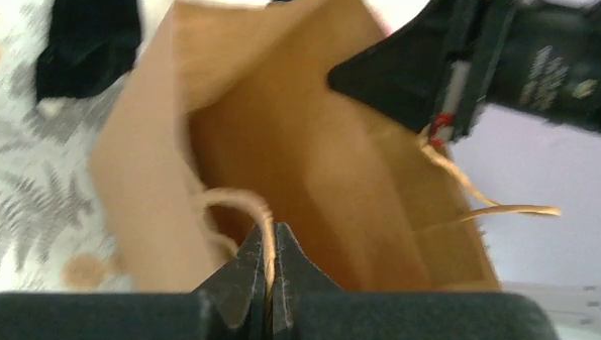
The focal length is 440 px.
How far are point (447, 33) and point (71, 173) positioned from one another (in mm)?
386

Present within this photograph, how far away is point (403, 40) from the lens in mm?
253

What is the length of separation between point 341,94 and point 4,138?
33.8 centimetres

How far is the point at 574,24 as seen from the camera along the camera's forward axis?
0.210 meters

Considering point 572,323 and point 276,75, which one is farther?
point 572,323

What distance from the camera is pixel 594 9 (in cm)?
21.2

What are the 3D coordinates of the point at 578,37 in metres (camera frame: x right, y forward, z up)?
(0.129, 0.207, 0.062)

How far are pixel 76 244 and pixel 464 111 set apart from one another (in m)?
0.389

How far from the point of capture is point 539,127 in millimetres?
763

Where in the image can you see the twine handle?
(233, 195)

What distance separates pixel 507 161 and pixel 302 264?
0.809 m

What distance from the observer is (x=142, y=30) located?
1.365ft

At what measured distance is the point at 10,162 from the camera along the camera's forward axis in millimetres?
408

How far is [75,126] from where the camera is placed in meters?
0.451

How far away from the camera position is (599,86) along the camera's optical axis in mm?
206

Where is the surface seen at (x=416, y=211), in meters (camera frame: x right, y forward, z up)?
(0.076, 0.289, -0.027)

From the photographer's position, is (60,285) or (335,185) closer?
(335,185)
